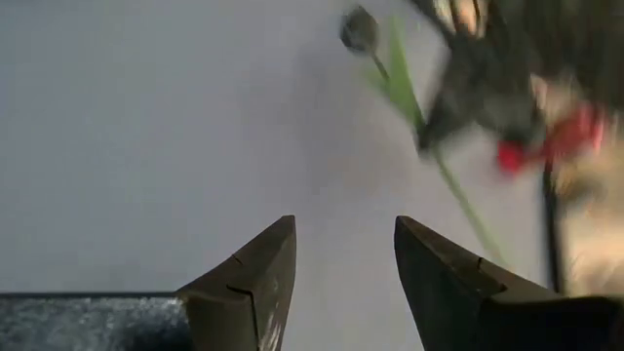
(1) Please compute the straight-line distance between the spot at 550,142 and the spot at 189,186. Report lengths in centimeters. Tell me briefly.
Solution: A string stretched from the spot at 550,142 to the spot at 189,186 would measure 46.5 cm.
(2) The spot at 221,86 is how far from the spot at 92,156? Report lengths in centimeters. Tell me briefly.
Solution: The Euclidean distance from the spot at 92,156 to the spot at 221,86 measures 11.2 cm.
(3) What depth does the camera see the spot at 310,196 at? Report lengths in centimeters. Tell me briefly.
Solution: The spot at 310,196 is at a depth of 27.2 cm.
(4) Estimate depth: the spot at 550,142. Report lengths in centimeters. Tell me briefly.
Solution: From the viewpoint of this photo, the spot at 550,142 is 43.0 cm away.
(5) Find the depth of the spot at 54,19. Report lengths in centimeters. Tell me briefly.
Solution: In camera coordinates, the spot at 54,19 has a depth of 21.3 cm.
